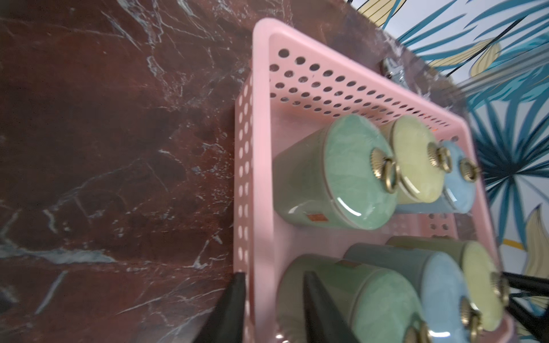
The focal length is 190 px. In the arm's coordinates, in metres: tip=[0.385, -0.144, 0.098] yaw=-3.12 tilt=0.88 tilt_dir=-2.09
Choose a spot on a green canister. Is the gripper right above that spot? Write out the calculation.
Green canister: pixel (336, 173)
Where the gripper would land: (274, 279)
Gap right in the image ~ 0.040 m
Gap up in the image ~ 0.053 m
Image right, in the arm's axes = (cos(yaw), sin(yaw)) = (cos(-3.12), sin(-3.12)) = (-1.000, -0.022)
Image up, in the arm's axes = (-sin(yaw), cos(yaw)) = (0.022, -1.000)
Move = gap right * image right + gap up * image up = 0.040 * (-1.000, -0.022) + 0.053 * (0.022, -1.000) = (-0.039, -0.054) m
Target = tip + move = (0.385, -0.144) + (-0.039, -0.054) = (0.346, -0.198) m
Distance to move = sqrt((-0.039)**2 + (-0.054)**2) = 0.067 m
Lined up (within 0.02 m)? 0.067 >= 0.02, so no
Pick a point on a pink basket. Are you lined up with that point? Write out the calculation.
Pink basket: pixel (306, 86)
Where the gripper would land: (274, 279)
Gap right in the image ~ 0.052 m
Gap up in the image ~ 0.140 m
Image right, in the arm's axes = (cos(yaw), sin(yaw)) = (cos(-3.12), sin(-3.12)) = (-1.000, -0.022)
Image up, in the arm's axes = (-sin(yaw), cos(yaw)) = (0.022, -1.000)
Move = gap right * image right + gap up * image up = 0.052 * (-1.000, -0.022) + 0.140 * (0.022, -1.000) = (-0.049, -0.141) m
Target = tip + move = (0.385, -0.144) + (-0.049, -0.141) = (0.336, -0.285) m
Distance to move = sqrt((-0.049)**2 + (-0.141)**2) = 0.149 m
Lined up (within 0.02 m)? 0.149 >= 0.02, so no
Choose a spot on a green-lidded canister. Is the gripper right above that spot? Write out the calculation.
Green-lidded canister: pixel (424, 159)
Where the gripper would land: (274, 279)
Gap right in the image ~ 0.141 m
Gap up in the image ~ 0.075 m
Image right, in the arm's axes = (cos(yaw), sin(yaw)) = (cos(-3.12), sin(-3.12)) = (-1.000, -0.022)
Image up, in the arm's axes = (-sin(yaw), cos(yaw)) = (0.022, -1.000)
Move = gap right * image right + gap up * image up = 0.141 * (-1.000, -0.022) + 0.075 * (0.022, -1.000) = (-0.139, -0.078) m
Target = tip + move = (0.385, -0.144) + (-0.139, -0.078) = (0.246, -0.222) m
Distance to move = sqrt((-0.139)**2 + (-0.078)**2) = 0.159 m
Lined up (within 0.02 m)? 0.159 >= 0.02, so no
